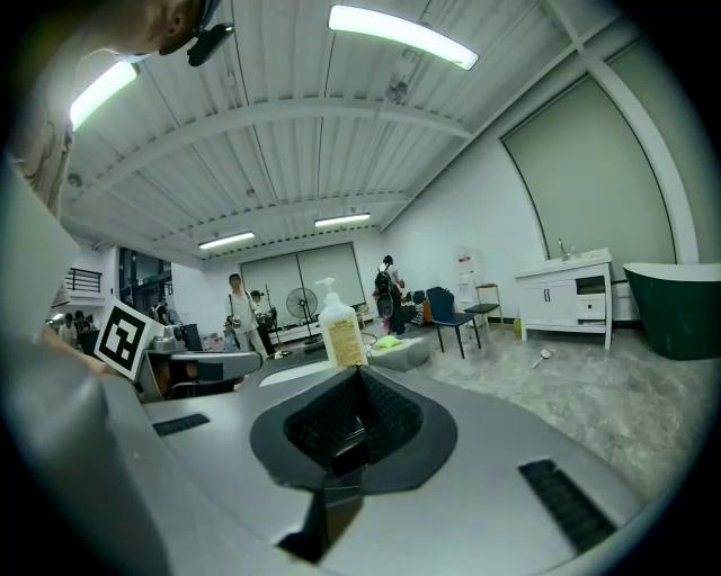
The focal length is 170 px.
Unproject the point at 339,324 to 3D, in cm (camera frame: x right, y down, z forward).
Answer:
(-5.3, 10.2, 42.8)

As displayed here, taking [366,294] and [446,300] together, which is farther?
[366,294]

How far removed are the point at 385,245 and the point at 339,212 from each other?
188.1 cm

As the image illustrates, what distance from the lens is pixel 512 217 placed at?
1759 mm

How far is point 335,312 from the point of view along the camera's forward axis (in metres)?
0.432

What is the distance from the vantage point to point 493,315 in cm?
230.8

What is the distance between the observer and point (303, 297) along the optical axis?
453.4 centimetres

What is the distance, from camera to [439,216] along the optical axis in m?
3.002

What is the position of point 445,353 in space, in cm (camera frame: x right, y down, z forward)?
(107.1, 87.0, 192.2)

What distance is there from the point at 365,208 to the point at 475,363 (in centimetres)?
378.7

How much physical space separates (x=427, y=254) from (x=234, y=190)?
12.507ft

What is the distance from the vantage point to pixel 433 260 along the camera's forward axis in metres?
3.439

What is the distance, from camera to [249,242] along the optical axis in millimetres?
3923

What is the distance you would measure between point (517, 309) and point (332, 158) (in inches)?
134.45

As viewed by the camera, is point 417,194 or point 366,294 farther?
point 366,294

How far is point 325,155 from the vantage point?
1.995 m

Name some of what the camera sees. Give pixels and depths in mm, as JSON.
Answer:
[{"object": "bottle", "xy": [341, 334], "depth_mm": 427}]

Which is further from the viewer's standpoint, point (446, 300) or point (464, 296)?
point (464, 296)
